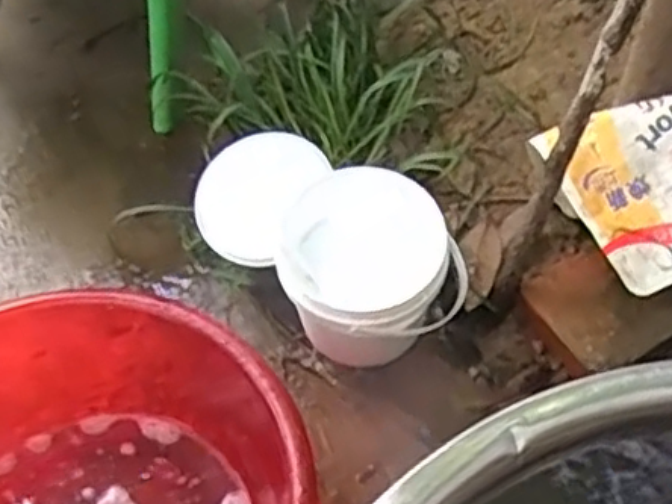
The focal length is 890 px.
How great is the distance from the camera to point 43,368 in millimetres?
788

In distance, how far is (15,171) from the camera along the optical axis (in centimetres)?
92.9

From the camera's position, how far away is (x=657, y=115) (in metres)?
0.745

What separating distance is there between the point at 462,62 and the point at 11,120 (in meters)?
0.504

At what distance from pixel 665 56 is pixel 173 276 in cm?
47.8

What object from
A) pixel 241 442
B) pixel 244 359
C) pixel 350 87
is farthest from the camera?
pixel 350 87

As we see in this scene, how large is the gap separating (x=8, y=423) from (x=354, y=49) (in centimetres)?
46.1

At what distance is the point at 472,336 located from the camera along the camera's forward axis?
77.6 centimetres

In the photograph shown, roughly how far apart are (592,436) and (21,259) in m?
0.552

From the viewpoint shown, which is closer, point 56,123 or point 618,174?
point 618,174

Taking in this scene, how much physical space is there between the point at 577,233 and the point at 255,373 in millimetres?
339

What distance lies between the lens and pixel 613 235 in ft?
2.396

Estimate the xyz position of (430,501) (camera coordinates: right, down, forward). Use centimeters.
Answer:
(5.7, 15.0, 53.3)

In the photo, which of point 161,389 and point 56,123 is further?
point 56,123

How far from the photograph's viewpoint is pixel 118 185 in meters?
0.932

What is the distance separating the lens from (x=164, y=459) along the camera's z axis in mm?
722

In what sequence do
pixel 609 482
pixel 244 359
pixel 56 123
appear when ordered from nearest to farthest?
pixel 609 482 < pixel 244 359 < pixel 56 123

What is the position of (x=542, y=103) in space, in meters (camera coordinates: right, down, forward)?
(0.209, -0.150, 0.905)

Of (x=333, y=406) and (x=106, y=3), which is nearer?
(x=333, y=406)

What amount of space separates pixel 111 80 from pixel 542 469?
27.58 inches

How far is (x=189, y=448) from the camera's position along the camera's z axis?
2.407 feet

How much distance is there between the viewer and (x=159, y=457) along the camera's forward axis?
2.374ft

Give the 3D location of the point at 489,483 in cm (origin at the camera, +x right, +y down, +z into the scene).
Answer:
(9.4, 14.2, 54.6)
